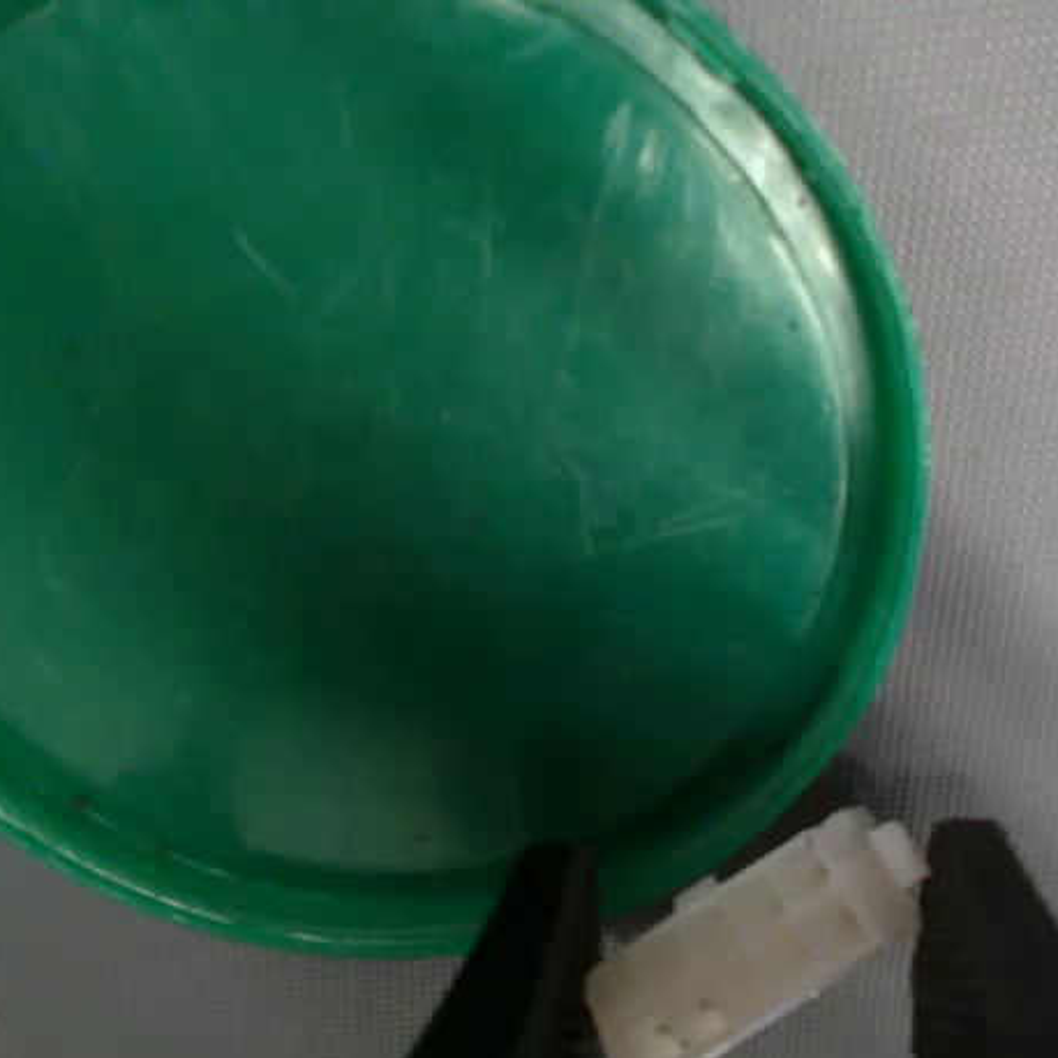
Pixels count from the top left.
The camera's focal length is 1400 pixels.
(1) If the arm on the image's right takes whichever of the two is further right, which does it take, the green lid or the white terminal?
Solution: the white terminal
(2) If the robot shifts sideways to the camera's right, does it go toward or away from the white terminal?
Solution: toward
